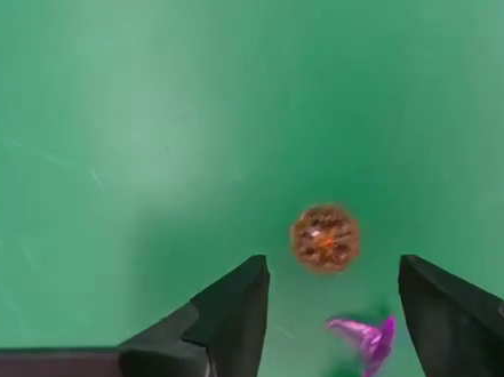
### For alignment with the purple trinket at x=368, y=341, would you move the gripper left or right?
Right.

